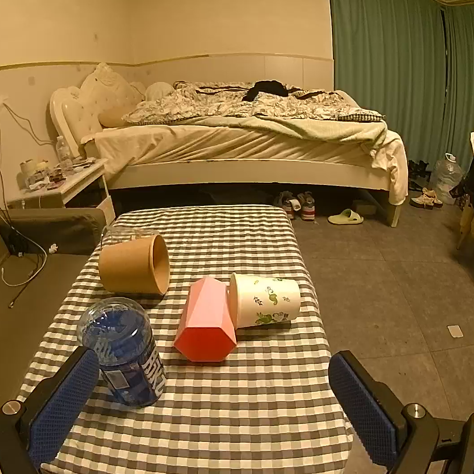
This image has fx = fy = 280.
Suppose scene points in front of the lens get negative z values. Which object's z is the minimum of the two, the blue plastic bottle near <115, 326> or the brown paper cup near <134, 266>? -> The brown paper cup.
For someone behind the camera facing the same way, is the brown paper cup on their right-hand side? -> No.
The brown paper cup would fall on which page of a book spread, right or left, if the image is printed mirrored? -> Right.
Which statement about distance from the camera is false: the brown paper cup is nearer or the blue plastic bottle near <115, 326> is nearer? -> The brown paper cup is nearer.
